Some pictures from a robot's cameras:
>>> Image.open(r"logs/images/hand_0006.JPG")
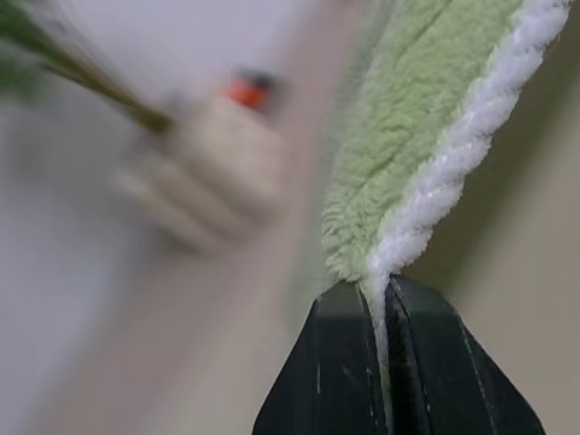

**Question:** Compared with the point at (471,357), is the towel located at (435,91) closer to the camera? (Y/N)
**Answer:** N

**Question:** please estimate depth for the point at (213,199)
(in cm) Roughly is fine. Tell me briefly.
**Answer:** Somewhere near 40 cm.

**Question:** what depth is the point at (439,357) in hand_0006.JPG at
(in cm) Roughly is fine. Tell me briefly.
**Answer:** It's 7 cm away.

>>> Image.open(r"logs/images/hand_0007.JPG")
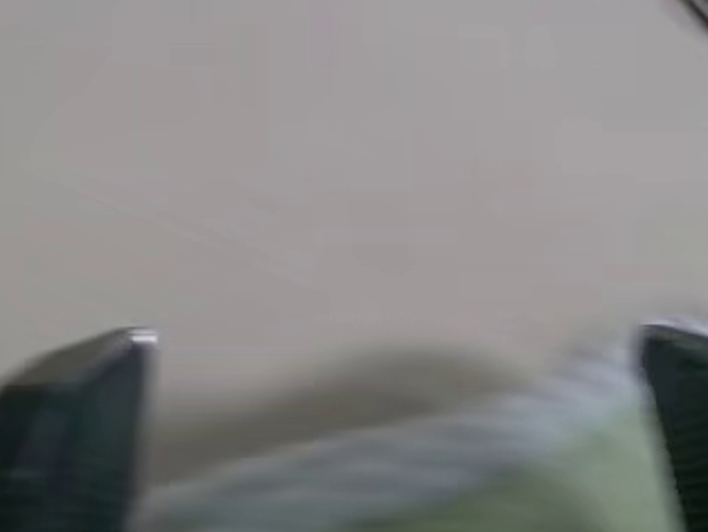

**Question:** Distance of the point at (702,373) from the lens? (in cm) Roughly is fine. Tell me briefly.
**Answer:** It's roughly 9 cm from the lens.

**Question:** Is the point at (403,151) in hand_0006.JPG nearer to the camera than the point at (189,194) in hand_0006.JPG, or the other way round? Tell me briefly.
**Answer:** Pretty sure it's the point at (403,151) in hand_0006.JPG.

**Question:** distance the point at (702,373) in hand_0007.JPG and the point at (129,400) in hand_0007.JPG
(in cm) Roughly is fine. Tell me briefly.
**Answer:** Around 6 cm.

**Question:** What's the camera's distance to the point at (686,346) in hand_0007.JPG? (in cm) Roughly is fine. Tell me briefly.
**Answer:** 10 cm from the camera.

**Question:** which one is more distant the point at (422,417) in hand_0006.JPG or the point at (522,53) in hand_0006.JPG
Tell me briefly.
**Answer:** I'd go with the point at (522,53) in hand_0006.JPG.

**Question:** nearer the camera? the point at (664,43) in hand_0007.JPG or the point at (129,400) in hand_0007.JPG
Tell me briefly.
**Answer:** It's the point at (129,400) in hand_0007.JPG.

